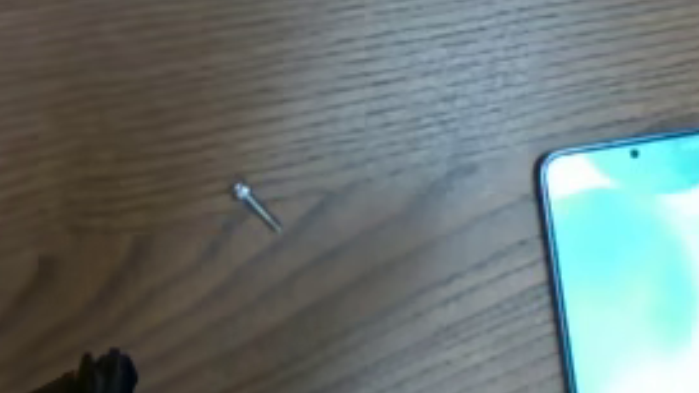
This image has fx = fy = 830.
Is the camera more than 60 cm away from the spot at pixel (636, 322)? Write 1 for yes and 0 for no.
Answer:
0
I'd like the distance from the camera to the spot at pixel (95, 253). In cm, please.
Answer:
Approx. 30.7 cm.
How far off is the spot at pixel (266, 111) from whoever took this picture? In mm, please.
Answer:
Approx. 305 mm.
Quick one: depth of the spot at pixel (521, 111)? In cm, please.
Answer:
Approx. 30.7 cm.
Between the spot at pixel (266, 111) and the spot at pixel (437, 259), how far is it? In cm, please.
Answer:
Approx. 8.1 cm.
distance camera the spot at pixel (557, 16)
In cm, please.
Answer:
Approx. 30.6 cm.
